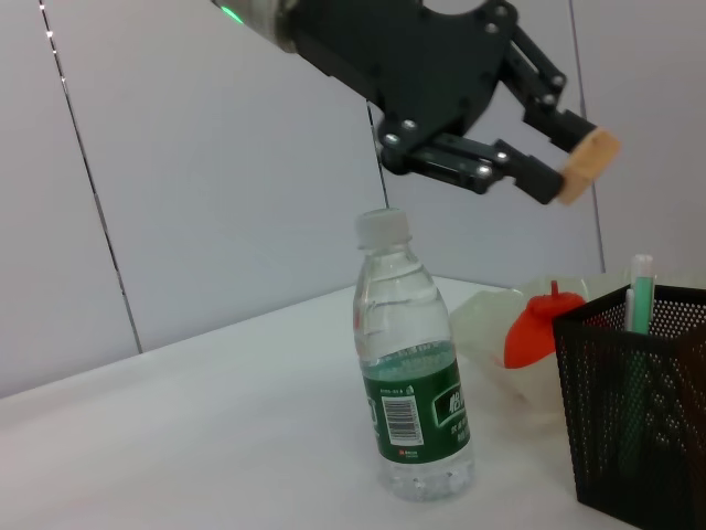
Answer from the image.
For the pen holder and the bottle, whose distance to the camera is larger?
The bottle

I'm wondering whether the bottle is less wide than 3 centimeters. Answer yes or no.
No

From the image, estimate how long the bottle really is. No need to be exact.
Around 18 centimeters

